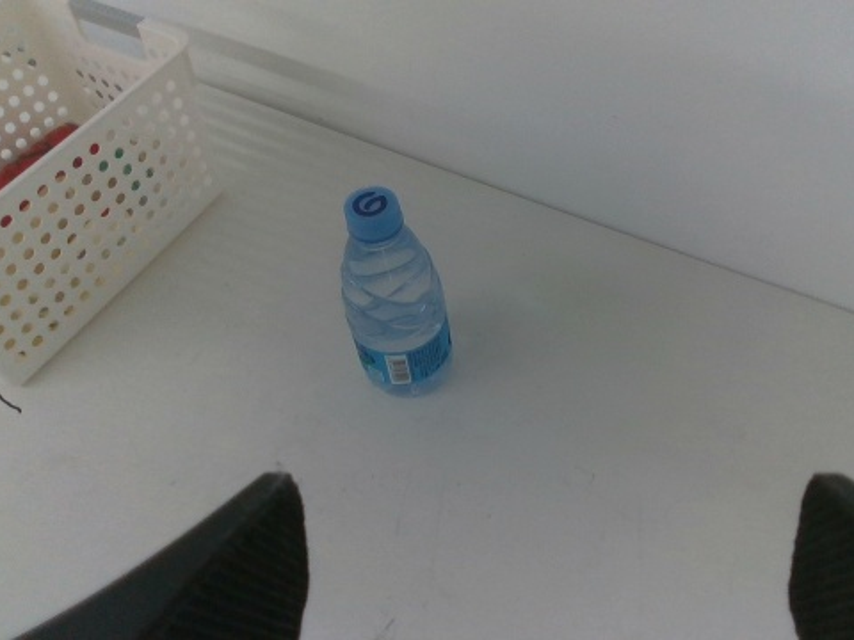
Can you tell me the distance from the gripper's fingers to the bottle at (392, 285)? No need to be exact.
Close to 37cm.
